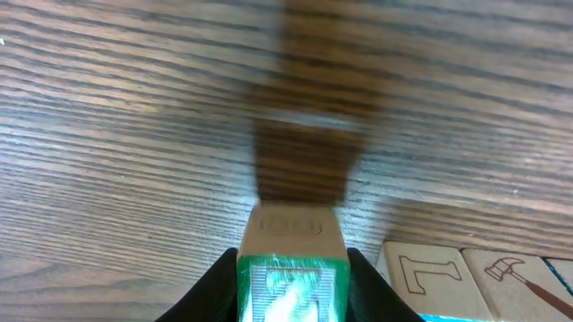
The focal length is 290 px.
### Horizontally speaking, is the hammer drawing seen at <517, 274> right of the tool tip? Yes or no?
yes

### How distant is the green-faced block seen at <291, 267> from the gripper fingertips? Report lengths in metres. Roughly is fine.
The gap from the gripper tips to the green-faced block seen at <291, 267> is around 0.02 m.

